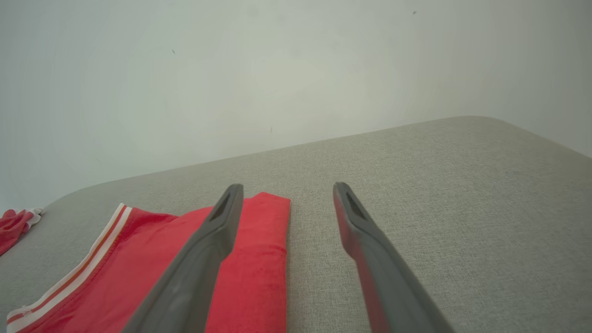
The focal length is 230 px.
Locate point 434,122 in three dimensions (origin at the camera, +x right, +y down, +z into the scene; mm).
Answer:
(285, -126, 460)

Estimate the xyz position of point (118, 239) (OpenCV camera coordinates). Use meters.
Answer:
(-0.193, 0.061, 0.242)

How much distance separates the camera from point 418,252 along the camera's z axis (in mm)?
199

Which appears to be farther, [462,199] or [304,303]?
[462,199]

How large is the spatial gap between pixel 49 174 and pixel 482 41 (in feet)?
4.425

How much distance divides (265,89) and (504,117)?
63.2cm

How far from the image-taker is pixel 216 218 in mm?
89

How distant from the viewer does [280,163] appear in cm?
39.6

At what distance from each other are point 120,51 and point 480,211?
0.804m

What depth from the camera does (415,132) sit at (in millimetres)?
412

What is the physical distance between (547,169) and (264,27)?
57.2 cm

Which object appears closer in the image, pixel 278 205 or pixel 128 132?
pixel 278 205

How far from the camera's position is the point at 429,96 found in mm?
566

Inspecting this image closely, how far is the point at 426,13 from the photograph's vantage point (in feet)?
1.593

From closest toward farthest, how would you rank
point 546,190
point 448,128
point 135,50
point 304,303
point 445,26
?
point 304,303 → point 546,190 → point 448,128 → point 445,26 → point 135,50

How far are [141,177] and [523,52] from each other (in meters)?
0.937

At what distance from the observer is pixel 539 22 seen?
46.9cm

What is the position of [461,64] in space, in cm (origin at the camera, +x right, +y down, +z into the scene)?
(39.7, -28.5, 52.7)

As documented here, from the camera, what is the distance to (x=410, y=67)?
0.539 metres

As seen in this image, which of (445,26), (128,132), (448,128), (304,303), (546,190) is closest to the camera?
(304,303)

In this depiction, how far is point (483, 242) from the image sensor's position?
193mm

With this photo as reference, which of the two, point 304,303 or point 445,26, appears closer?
point 304,303

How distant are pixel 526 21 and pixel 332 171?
598 millimetres
